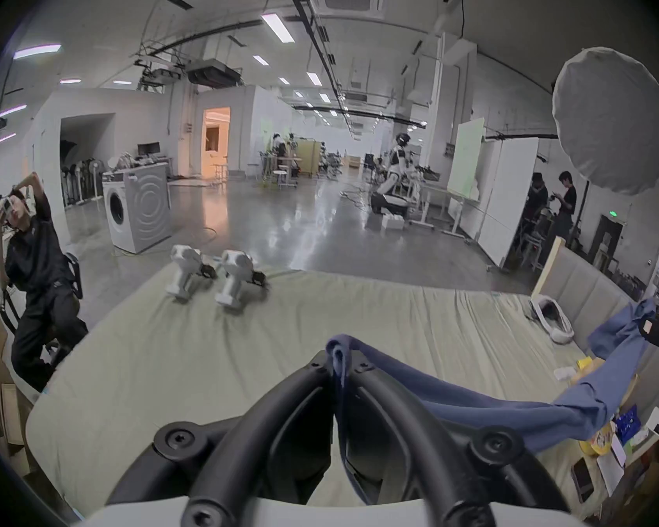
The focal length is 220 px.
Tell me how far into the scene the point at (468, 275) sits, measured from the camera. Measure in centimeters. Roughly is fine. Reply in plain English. The point at (468, 275) has a depth from the camera of 230 cm.
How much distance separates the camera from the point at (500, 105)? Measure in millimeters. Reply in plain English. In this image, the depth of the point at (500, 105) is roughly 4125 mm.
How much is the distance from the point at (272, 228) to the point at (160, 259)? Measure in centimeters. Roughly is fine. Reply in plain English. Measured point to point, the point at (272, 228) and the point at (160, 259) are 151 cm apart.
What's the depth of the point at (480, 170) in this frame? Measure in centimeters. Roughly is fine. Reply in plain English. The z-distance from the camera to the point at (480, 170) is 314 cm.
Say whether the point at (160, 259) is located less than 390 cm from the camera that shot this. Yes.
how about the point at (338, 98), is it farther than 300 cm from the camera Yes.
